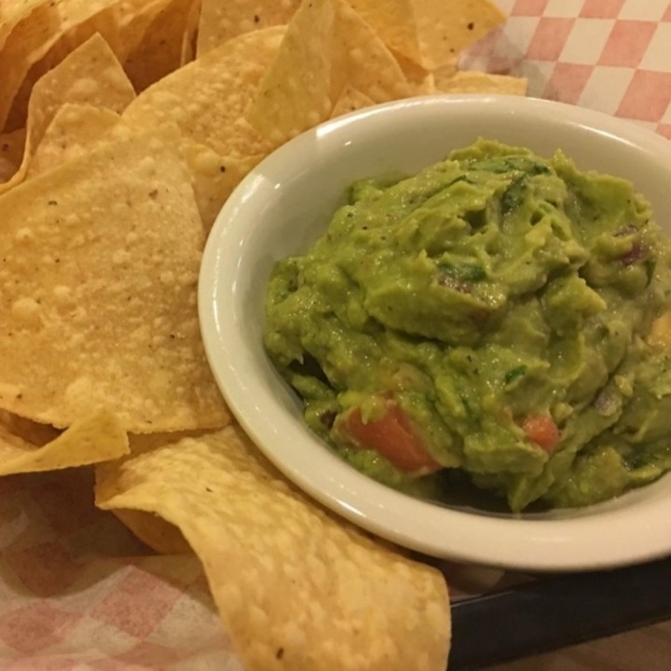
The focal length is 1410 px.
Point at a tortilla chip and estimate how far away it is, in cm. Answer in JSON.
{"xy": [213, 96], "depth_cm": 32.3}
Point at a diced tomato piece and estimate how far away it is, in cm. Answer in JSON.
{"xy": [389, 438], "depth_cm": 26.9}
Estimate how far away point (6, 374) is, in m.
0.286
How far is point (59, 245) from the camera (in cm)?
29.6
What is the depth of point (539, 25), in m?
0.391
